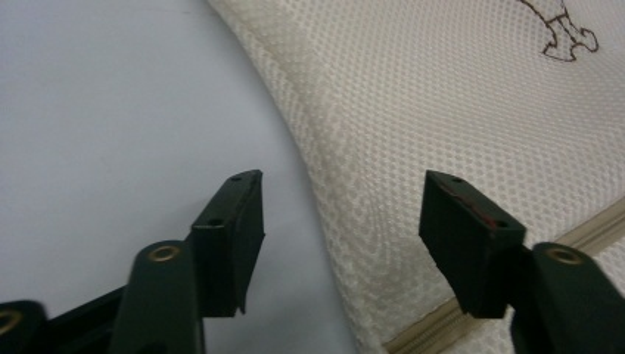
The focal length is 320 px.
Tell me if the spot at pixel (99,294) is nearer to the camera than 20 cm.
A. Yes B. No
A
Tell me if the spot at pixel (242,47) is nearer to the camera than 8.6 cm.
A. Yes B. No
B
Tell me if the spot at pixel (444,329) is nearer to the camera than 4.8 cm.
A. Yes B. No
B
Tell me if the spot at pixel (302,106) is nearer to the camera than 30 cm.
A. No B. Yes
B
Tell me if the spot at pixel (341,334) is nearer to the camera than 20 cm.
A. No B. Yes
B
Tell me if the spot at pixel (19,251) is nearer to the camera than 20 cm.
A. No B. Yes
B
